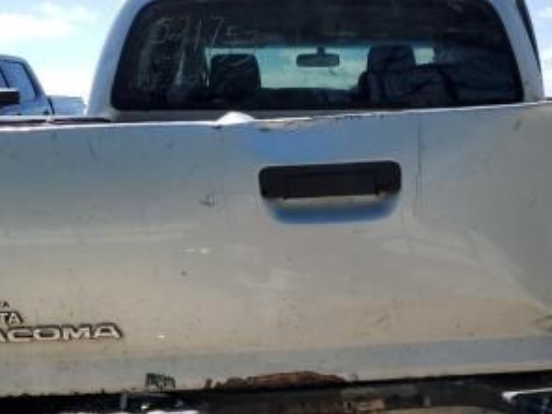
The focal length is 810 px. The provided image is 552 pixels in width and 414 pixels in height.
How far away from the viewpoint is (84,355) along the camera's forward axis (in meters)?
2.11

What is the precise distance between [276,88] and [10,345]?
1899 millimetres

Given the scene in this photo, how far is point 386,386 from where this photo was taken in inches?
83.4

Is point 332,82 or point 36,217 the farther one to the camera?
point 332,82

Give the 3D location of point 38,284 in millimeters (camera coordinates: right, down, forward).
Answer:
(-592, 197, 2073)

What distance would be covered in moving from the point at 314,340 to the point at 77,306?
605mm

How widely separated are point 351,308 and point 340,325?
5 centimetres

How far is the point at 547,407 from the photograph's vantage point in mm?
2016

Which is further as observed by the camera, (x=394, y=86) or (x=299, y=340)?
(x=394, y=86)

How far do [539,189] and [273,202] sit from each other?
683 mm

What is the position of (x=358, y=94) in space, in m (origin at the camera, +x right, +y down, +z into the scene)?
(0.37, -0.49, 3.64)

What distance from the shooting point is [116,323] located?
2079 mm

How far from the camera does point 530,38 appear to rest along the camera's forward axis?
154 inches

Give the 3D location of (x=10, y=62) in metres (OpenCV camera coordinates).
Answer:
(-3.74, -2.01, 12.15)

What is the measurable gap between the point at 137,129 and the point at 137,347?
0.55 metres

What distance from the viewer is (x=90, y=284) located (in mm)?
2064

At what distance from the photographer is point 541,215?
2.05 metres

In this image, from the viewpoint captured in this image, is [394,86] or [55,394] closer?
[55,394]

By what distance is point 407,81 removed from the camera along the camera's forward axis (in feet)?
11.8

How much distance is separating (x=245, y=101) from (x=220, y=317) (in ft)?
5.56

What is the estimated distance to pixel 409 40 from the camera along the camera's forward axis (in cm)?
363
